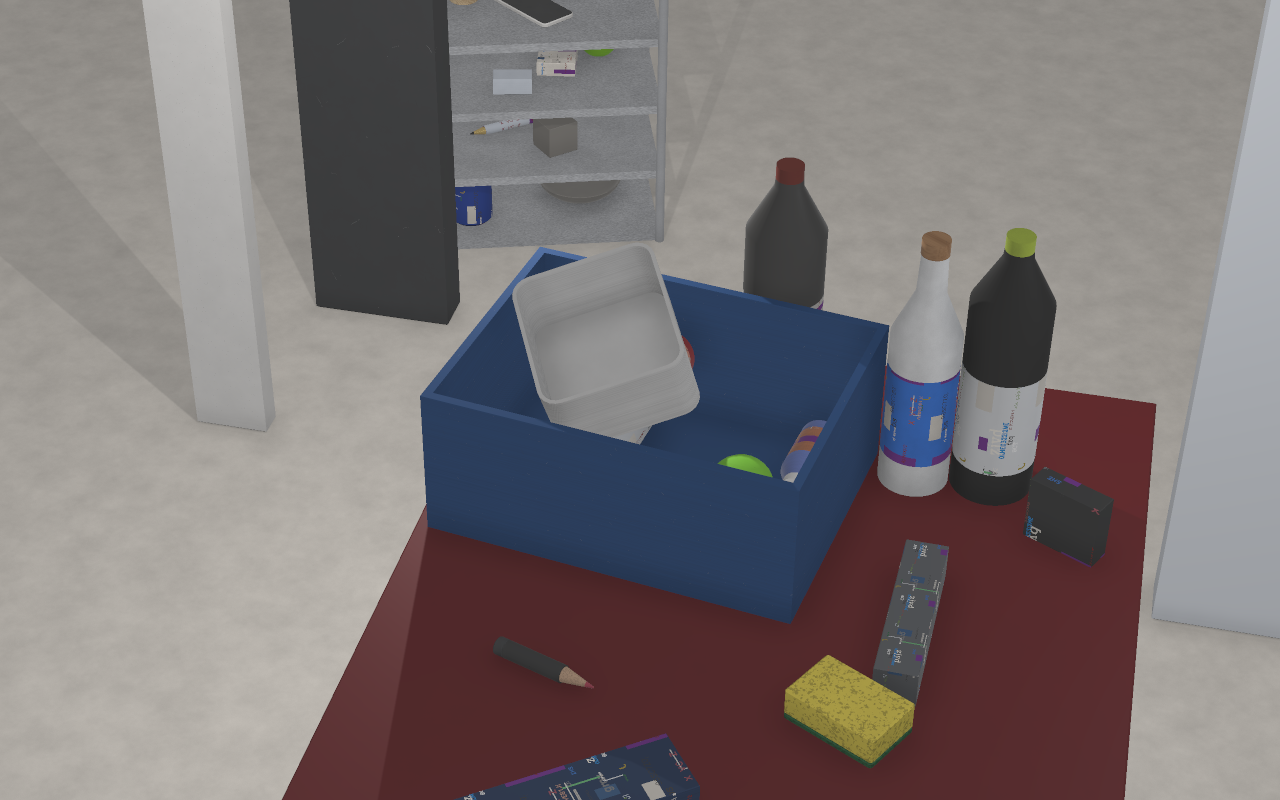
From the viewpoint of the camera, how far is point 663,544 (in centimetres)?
225.9

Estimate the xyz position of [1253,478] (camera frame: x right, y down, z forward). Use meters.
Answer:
(0.875, 0.112, 3.230)

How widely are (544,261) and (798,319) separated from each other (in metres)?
0.29

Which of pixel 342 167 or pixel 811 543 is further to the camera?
pixel 342 167

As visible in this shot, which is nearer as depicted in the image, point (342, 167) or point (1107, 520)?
point (1107, 520)

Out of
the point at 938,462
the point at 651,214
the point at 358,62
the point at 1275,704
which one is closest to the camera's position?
the point at 938,462

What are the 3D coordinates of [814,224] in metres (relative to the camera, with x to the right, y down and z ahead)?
(0.184, -0.185, 2.385)

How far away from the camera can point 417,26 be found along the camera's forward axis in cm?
368.5

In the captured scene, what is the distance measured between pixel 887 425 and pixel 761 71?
8.276ft

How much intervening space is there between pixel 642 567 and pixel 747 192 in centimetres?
220.7

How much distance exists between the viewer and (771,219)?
2379 mm

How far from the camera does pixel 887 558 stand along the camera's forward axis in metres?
2.34

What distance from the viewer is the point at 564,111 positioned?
13.397 feet

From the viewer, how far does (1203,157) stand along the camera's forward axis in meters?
4.54

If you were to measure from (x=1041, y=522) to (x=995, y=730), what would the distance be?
289mm

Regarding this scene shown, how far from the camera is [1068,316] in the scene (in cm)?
407.5

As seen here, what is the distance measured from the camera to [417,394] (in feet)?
12.68
